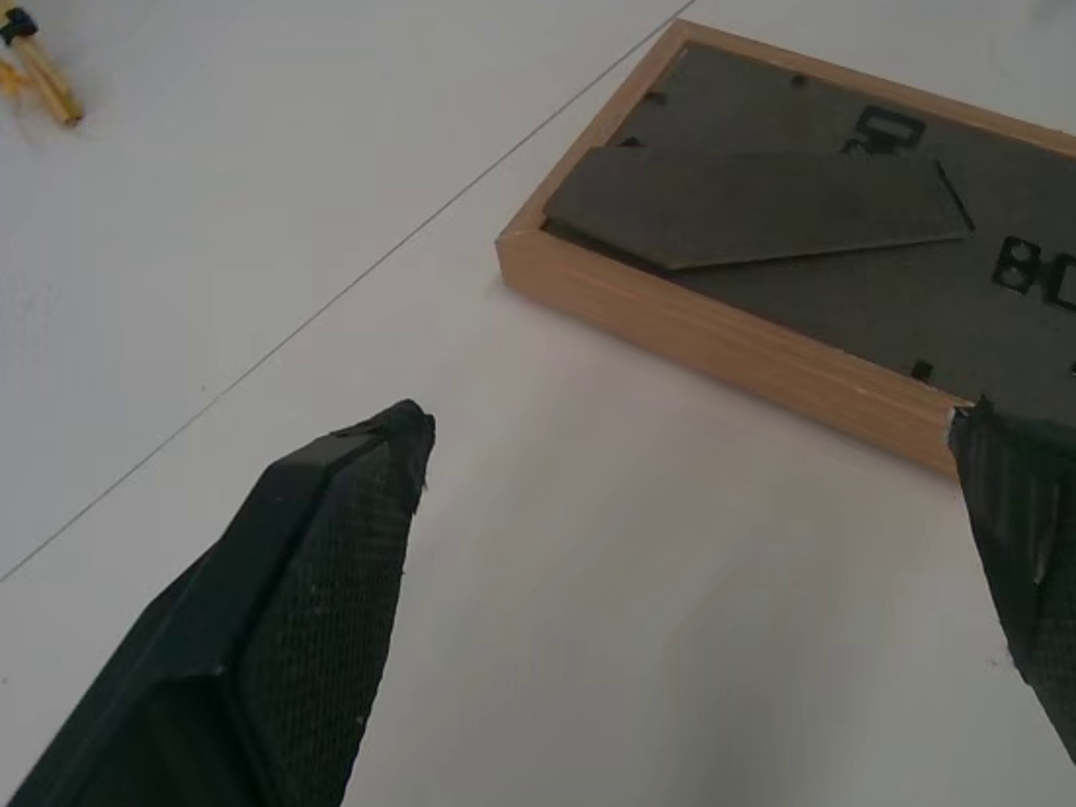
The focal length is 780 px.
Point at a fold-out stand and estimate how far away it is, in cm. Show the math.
Pixel: (762, 210)
Edge pixels: (547, 203), (969, 221)
Apparent size = sqrt((969 - 547)^2 + (221 - 203)^2) = 422 px
Physical size: about 12.1 cm
Distance from the camera = focal length * physical size / apparent size = 780 * 12.1 / 422 = 22.4 cm
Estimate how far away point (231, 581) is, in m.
0.063
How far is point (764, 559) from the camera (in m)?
0.199
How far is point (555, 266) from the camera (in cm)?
21.8
